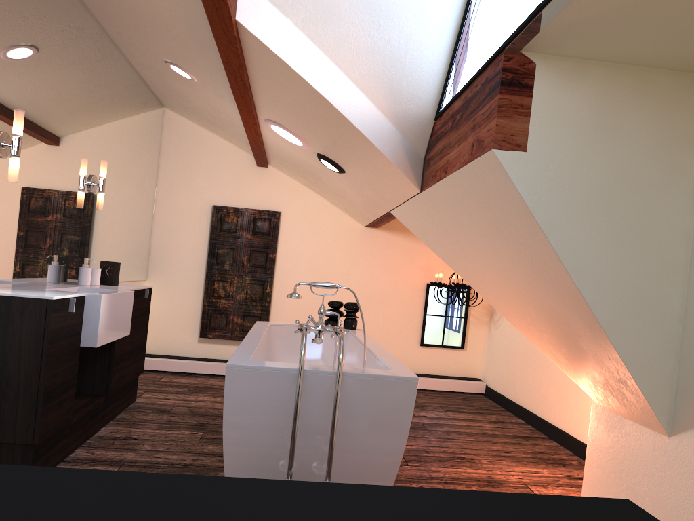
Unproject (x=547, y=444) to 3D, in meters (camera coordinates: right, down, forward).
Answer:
(1.41, 1.12, 4.22)

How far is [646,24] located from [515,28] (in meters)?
0.47

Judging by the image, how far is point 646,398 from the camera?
2.24 meters

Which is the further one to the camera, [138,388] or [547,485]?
[138,388]

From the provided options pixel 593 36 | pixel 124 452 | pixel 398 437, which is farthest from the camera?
pixel 124 452

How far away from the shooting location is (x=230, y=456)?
2.58 meters

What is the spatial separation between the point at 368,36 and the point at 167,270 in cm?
362

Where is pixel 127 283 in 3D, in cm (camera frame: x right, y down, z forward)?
(-188, -1, 515)

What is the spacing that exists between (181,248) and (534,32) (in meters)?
4.41

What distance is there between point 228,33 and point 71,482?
7.49 ft

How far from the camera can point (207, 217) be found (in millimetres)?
5809

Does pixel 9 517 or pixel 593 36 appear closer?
pixel 9 517

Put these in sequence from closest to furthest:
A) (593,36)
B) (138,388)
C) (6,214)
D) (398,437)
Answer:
(593,36) → (398,437) → (6,214) → (138,388)

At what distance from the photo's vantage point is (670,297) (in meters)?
2.23

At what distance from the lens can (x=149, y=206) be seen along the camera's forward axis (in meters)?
5.57

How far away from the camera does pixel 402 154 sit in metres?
3.25

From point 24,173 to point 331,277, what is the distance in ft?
10.8

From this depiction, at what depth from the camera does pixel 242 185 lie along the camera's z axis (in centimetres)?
584

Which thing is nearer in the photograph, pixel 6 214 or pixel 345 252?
pixel 6 214

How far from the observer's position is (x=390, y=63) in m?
2.94

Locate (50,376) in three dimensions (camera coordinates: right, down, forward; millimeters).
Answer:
(-1317, 409, 2667)

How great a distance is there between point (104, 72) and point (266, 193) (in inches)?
82.0

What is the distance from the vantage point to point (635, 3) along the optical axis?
5.79 feet
